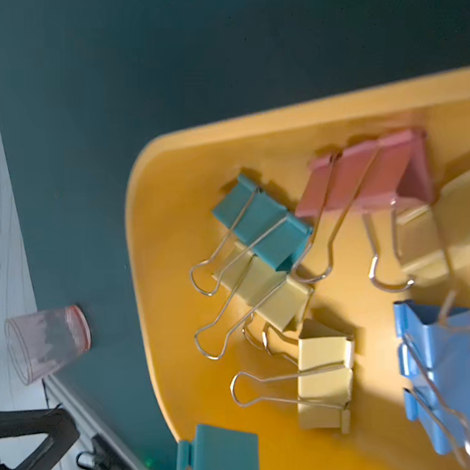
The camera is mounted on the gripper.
A ruler laid along the blue clip at [254, 217] would read about 0.052 m.
Taking depth into account, the pink clip at [400, 180] and the blue clip at [254, 217] are 0.078 m apart.
For the pink clip at [400, 180] versus the blue clip at [254, 217], the deeper object is the blue clip.
From one end to the other, the pink clip at [400, 180] is roughly 0.049 m.
